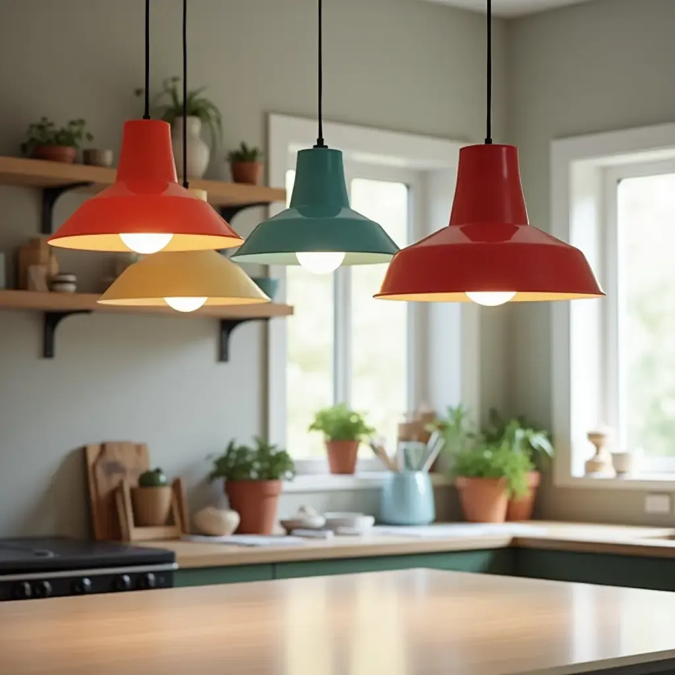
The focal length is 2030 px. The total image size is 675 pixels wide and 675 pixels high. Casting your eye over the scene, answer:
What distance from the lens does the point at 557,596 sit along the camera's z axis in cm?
464

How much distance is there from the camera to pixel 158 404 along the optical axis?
7362mm

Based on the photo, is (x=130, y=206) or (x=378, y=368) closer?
(x=130, y=206)

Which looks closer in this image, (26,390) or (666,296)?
(26,390)

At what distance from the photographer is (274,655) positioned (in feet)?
11.3

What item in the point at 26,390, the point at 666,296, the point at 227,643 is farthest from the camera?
the point at 666,296

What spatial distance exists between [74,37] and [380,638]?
3.90m

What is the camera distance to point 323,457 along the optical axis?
8.40m

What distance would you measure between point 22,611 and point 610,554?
3.21 metres

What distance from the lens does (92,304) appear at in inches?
264

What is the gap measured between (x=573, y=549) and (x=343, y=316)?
70.6 inches

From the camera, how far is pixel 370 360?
879 centimetres

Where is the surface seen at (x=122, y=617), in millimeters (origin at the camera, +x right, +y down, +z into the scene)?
(-441, 576, 4173)

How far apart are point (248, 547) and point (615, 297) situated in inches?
104

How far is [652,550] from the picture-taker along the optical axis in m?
6.86

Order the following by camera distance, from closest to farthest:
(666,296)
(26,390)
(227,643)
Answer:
1. (227,643)
2. (26,390)
3. (666,296)

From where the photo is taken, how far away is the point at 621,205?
8704 mm

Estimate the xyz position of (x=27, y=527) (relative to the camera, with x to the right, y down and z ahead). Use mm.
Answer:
(-1043, 637, 6832)

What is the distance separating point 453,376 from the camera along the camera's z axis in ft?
29.0

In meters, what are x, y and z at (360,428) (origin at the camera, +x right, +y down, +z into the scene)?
(0.09, 0.37, 8.21)

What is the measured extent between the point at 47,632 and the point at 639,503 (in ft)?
15.2

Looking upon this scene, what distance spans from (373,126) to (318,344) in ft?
3.06

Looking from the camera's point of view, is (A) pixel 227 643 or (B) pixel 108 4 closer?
(A) pixel 227 643
